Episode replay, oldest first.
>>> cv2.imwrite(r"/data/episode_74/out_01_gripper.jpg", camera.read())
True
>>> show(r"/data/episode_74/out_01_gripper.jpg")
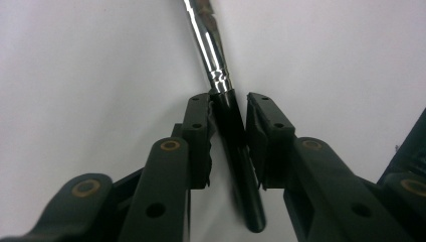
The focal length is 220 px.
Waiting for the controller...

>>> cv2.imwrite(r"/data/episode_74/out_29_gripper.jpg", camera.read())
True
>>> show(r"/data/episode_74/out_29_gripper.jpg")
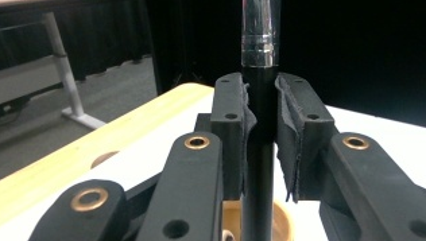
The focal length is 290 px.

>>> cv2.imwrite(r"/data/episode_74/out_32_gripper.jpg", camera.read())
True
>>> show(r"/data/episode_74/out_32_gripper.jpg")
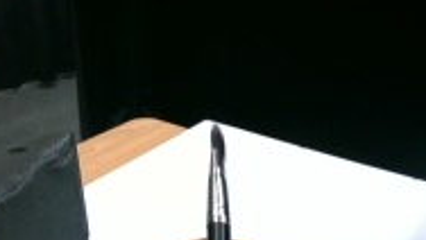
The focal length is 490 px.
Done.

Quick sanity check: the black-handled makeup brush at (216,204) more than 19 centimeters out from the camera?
Yes.
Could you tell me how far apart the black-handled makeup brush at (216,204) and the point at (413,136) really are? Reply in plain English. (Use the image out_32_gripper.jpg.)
From the black-handled makeup brush at (216,204) to the point at (413,136) it is 64.2 centimeters.
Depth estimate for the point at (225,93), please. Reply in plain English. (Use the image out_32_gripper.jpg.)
The distance between the camera and the point at (225,93) comes out to 111.8 centimeters.
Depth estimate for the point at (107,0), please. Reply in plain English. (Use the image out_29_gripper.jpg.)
The distance between the camera and the point at (107,0) comes out to 114.7 centimeters.
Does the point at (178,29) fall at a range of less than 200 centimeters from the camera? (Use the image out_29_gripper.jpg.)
Yes.
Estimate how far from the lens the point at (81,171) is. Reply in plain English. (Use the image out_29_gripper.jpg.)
The estimated depth of the point at (81,171) from the camera is 36.9 centimeters.
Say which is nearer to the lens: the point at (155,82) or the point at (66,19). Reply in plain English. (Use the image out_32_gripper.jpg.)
From the camera's viewpoint, the closer of the point at (155,82) and the point at (66,19) is the point at (155,82).
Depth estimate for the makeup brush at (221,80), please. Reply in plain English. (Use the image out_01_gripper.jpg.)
The z-distance from the camera to the makeup brush at (221,80) is 9.7 centimeters.
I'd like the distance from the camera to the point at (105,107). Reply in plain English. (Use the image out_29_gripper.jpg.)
The distance between the lens and the point at (105,107) is 193.9 centimeters.
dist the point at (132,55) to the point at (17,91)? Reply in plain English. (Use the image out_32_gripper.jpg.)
The point at (132,55) and the point at (17,91) are 148.2 centimeters apart.
